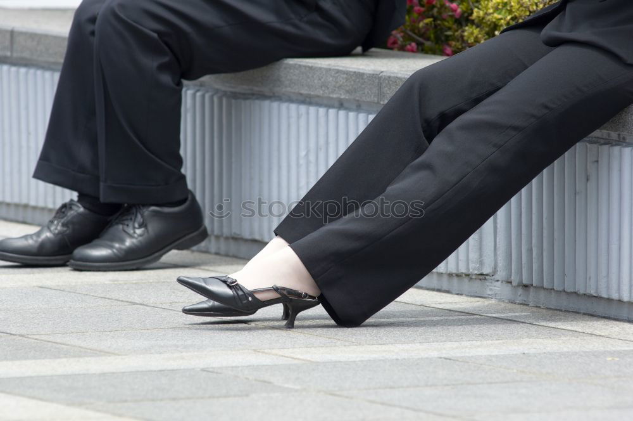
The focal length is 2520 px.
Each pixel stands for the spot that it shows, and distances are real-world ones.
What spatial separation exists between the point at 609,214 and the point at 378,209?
3.13ft

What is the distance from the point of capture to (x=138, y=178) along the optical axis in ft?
28.8

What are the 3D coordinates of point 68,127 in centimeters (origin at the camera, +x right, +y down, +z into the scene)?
(-89, -30, 906)

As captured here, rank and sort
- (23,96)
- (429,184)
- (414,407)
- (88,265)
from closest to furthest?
(414,407), (429,184), (88,265), (23,96)

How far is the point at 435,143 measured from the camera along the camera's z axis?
6668 millimetres

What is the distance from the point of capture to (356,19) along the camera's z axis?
364 inches

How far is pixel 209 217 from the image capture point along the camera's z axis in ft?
32.0

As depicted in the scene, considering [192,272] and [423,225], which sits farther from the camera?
[192,272]

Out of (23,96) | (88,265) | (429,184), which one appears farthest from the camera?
(23,96)

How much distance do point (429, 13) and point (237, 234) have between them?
1736 millimetres

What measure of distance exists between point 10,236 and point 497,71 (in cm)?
372

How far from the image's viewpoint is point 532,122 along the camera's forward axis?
6641 millimetres

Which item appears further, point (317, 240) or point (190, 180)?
point (190, 180)

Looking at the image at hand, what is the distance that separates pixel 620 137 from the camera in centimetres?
718

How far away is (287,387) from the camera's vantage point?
5328 millimetres

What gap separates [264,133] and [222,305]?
2.67 metres

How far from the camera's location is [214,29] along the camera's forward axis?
8719mm

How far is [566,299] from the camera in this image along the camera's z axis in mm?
7547

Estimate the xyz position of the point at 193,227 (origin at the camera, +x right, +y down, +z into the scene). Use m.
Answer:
(-0.44, 0.06, 9.06)

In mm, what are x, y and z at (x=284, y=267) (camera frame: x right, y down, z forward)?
(-84, 149, 6598)

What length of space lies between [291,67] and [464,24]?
1835 mm

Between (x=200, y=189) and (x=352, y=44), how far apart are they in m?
0.90
